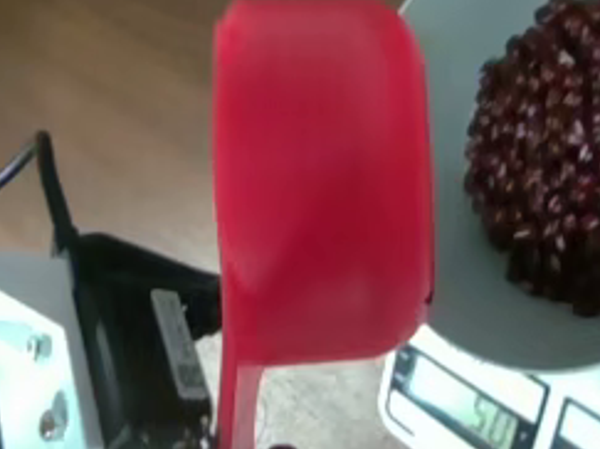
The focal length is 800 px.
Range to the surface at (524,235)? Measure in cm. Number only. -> 26.1
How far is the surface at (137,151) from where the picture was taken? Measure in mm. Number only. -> 534
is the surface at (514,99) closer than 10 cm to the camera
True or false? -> false
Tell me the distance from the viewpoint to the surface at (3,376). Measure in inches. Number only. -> 8.2
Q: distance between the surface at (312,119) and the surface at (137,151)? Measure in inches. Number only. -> 18.4
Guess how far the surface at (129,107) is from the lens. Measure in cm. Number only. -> 53.9
